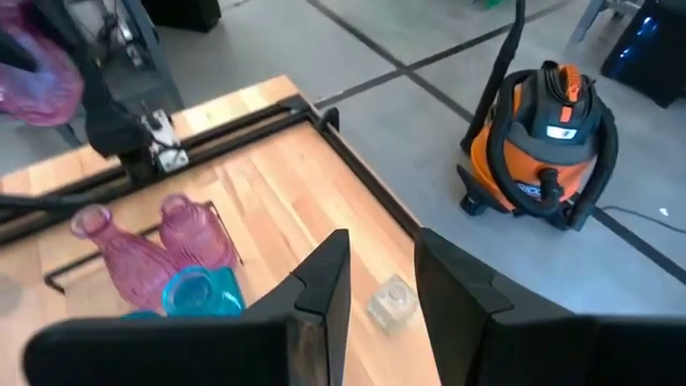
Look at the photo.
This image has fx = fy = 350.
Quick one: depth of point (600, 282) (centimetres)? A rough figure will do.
I'd estimate 148 centimetres.
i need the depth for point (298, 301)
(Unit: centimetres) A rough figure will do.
I'd estimate 6 centimetres.
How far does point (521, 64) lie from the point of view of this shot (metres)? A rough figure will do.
2.50 metres, roughly.
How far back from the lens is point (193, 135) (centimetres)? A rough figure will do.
Roughly 77 centimetres.
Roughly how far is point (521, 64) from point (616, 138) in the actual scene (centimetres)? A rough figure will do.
Around 136 centimetres, point to point.
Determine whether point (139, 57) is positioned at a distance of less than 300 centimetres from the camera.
Yes.
